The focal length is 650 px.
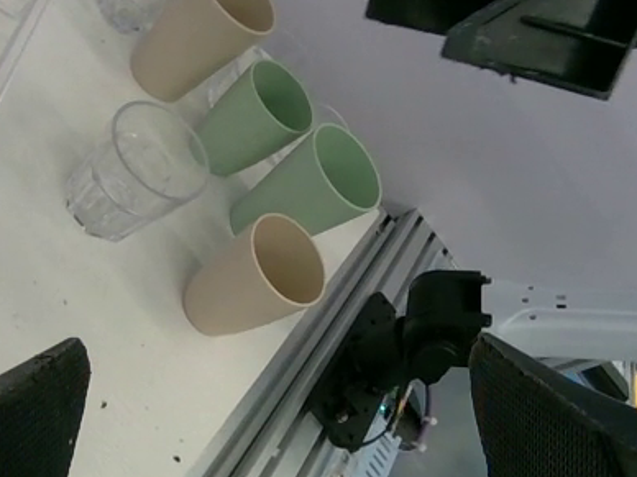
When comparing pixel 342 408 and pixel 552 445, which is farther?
pixel 342 408

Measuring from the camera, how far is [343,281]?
0.728 metres

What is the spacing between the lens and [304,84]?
2.907ft

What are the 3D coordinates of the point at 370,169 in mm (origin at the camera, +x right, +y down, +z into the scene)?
(47, -63, 600)

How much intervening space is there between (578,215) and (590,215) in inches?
0.53

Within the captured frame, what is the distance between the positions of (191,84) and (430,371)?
0.347m

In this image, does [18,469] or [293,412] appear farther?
[293,412]

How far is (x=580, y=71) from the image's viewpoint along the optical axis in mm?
301

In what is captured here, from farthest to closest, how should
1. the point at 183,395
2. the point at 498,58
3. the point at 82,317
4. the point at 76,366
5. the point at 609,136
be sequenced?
the point at 609,136
the point at 183,395
the point at 82,317
the point at 498,58
the point at 76,366

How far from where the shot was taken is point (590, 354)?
556 millimetres

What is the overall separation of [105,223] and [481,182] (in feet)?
1.776

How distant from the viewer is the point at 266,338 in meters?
0.588

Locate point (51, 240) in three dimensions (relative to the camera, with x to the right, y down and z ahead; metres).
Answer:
(-0.199, 0.001, 0.468)

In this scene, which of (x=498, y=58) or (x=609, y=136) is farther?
(x=609, y=136)

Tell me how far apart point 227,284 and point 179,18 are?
0.241m

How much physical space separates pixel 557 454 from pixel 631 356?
19.81 inches

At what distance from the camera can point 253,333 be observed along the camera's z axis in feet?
1.906

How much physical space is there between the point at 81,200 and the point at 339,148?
232mm

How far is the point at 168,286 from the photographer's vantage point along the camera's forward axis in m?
0.529

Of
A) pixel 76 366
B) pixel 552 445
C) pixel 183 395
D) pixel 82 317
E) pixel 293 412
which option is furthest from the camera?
pixel 293 412

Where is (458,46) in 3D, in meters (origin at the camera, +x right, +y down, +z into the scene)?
(0.060, -0.083, 0.284)

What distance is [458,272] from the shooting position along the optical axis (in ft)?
1.980

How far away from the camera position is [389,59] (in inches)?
32.63
